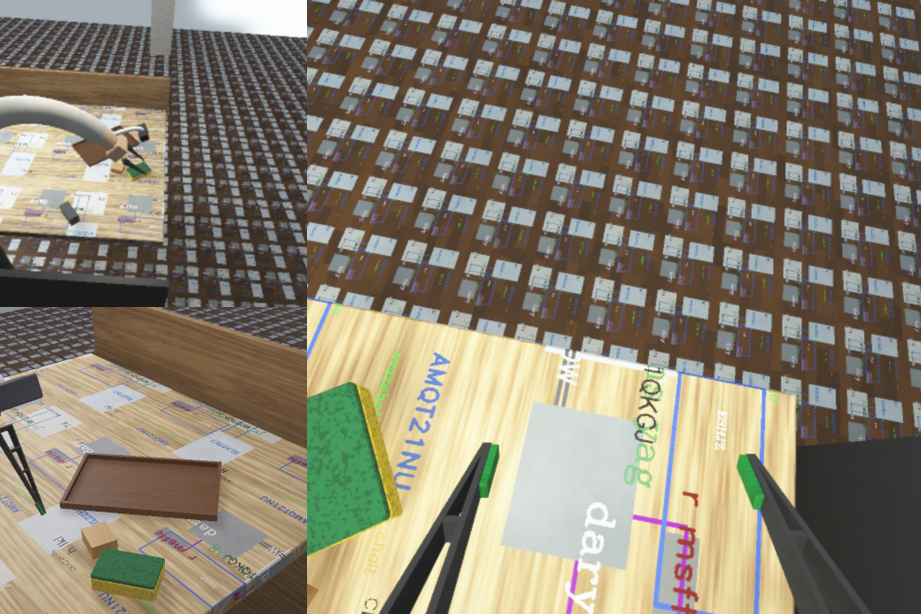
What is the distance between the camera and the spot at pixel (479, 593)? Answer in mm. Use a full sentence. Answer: Relative to the camera, the spot at pixel (479, 593) sits at a depth of 268 millimetres.
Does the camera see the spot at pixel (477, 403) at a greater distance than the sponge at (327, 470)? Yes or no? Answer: Yes.
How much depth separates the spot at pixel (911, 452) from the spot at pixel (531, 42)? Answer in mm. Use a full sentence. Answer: The distance from the camera to the spot at pixel (531, 42) exceeds that to the spot at pixel (911, 452) by 1196 millimetres.
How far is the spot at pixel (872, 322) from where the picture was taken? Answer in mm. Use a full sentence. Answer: The z-distance from the camera to the spot at pixel (872, 322) is 1408 millimetres.
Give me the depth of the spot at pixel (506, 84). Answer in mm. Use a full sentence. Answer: The camera depth at the spot at pixel (506, 84) is 1567 millimetres.
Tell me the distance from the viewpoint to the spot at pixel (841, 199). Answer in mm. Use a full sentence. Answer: The depth of the spot at pixel (841, 199) is 1568 millimetres.
